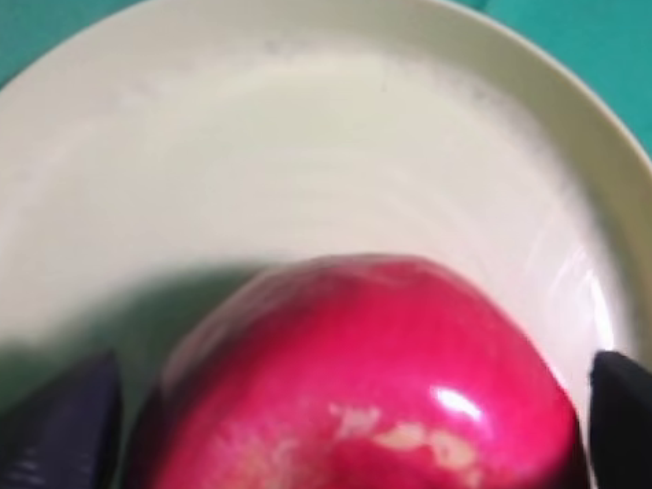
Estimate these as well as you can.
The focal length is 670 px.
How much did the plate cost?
I can't tell the plate's price from the photo.

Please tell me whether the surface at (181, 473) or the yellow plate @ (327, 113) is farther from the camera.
The yellow plate @ (327, 113), by depth.

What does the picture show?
A shiny, reddish-pink, apple-like round object is seen close up over a pale plate on a green surface, with dark gripper fingers on either side.

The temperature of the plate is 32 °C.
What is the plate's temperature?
32 °C.

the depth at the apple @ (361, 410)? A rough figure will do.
Its depth is about 87 millimetres.

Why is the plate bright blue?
It isn't blue; it's a pale cream colour.

